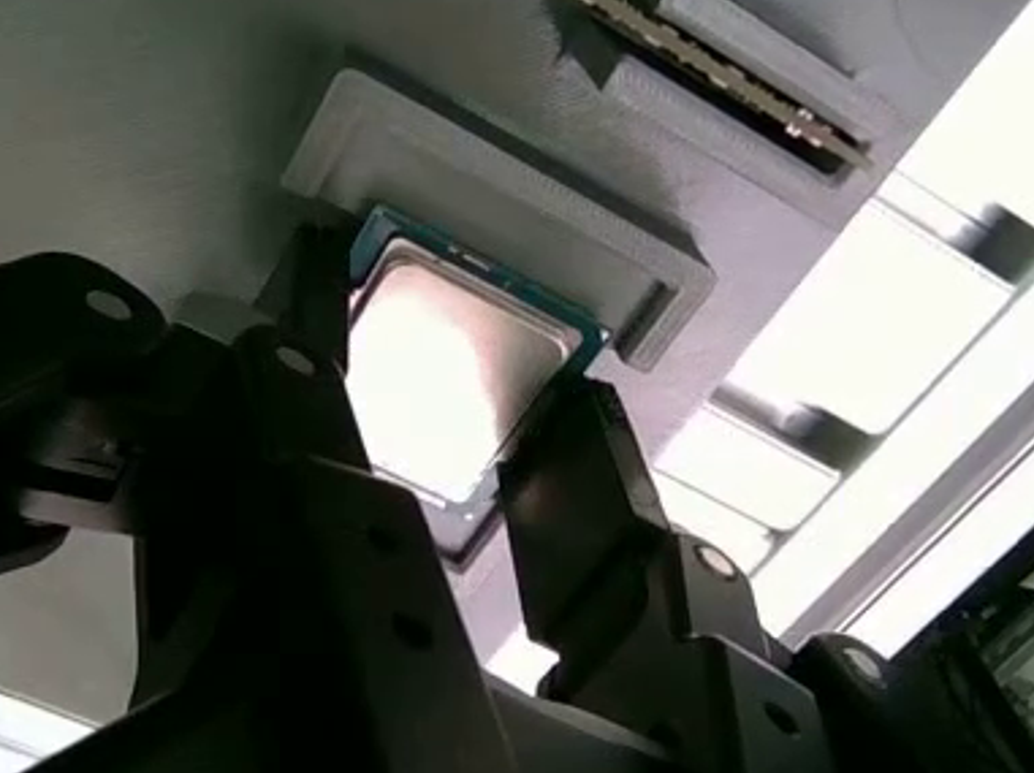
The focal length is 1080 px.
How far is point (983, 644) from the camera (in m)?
1.203
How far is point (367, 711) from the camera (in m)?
0.072
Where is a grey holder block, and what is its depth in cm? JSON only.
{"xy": [381, 139], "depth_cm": 13.6}
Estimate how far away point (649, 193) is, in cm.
15.0
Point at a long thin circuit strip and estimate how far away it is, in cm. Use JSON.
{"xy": [677, 44], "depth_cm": 11.6}
